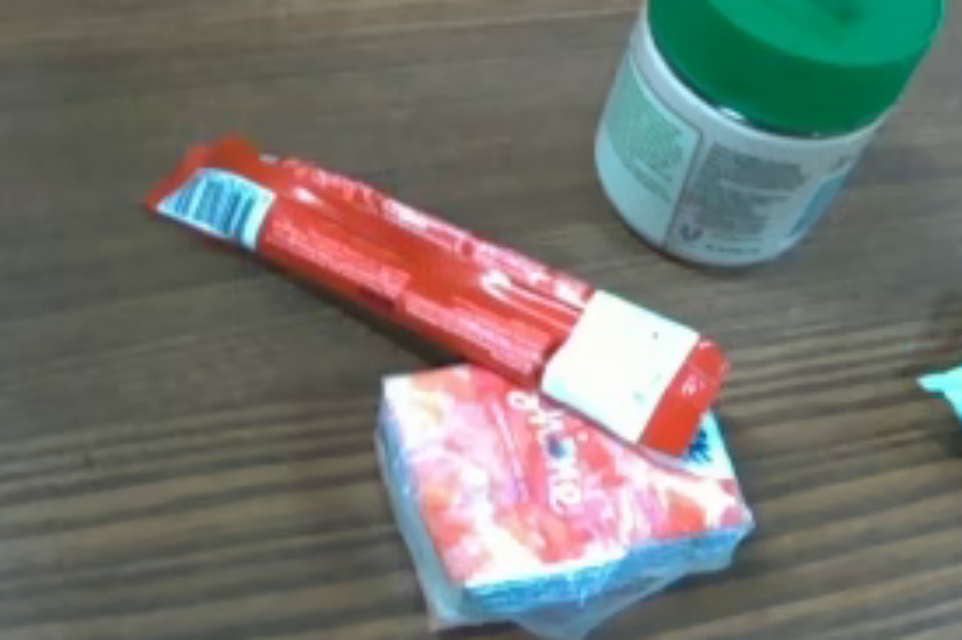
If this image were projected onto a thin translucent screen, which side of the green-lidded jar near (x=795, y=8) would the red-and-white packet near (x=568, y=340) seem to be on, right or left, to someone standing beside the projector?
Left
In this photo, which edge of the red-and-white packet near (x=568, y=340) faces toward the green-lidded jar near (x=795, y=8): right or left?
Right
